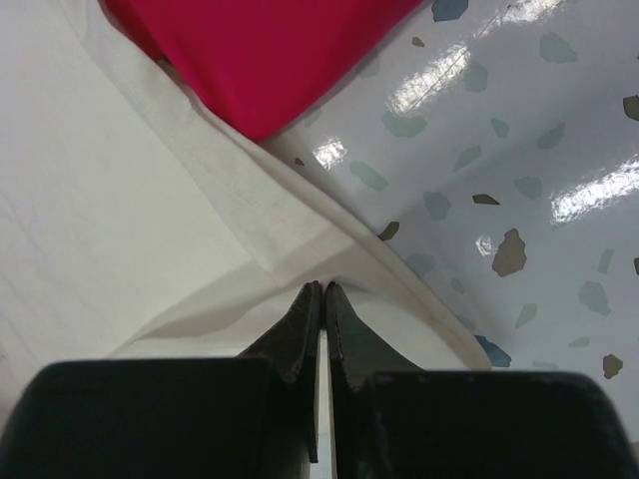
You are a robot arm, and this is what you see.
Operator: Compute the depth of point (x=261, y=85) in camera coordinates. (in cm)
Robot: 15.5 cm.
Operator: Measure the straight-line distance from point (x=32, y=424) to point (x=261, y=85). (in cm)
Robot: 14.7 cm.
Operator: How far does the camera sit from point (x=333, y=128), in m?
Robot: 0.175 m.
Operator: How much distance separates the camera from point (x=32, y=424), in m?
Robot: 0.030 m.
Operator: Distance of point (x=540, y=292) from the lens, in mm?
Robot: 170 mm.
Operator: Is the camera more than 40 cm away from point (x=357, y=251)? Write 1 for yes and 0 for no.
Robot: 0
